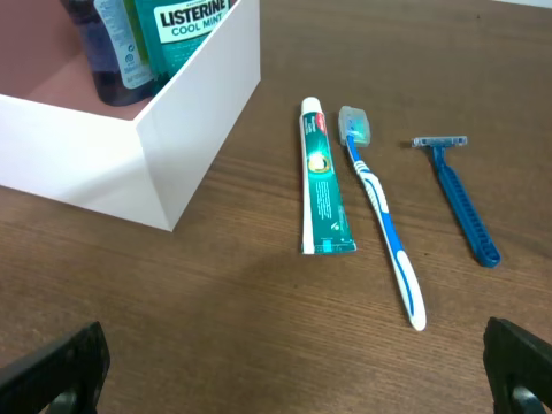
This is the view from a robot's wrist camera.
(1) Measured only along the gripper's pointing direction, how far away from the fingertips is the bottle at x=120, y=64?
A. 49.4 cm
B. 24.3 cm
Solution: B. 24.3 cm
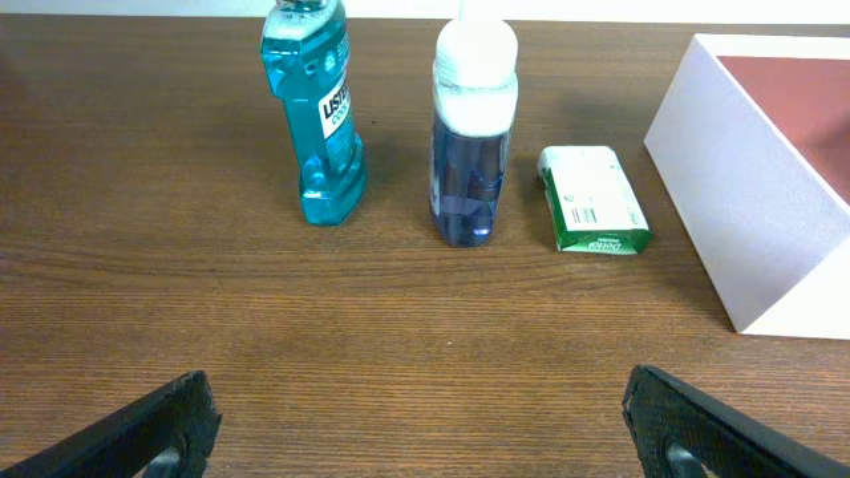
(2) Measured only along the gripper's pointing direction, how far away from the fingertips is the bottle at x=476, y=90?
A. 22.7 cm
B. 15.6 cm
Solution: B. 15.6 cm
